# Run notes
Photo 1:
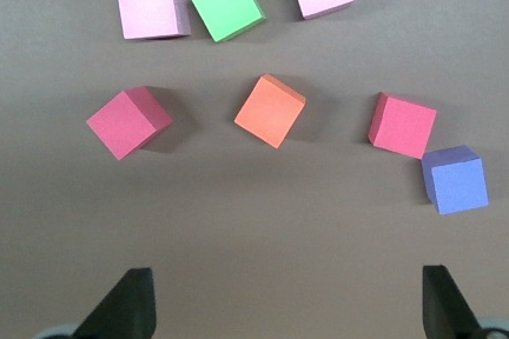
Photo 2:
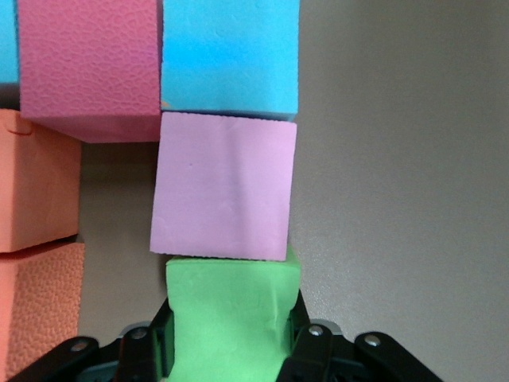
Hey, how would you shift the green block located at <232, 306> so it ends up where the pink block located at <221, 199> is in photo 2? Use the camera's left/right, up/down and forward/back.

0.005 m left, 0.046 m up, 0.001 m forward

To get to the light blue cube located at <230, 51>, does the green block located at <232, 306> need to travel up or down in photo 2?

Up

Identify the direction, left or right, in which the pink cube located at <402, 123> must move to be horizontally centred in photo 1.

Left

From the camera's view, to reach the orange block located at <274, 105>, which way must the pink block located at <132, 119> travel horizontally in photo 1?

Right

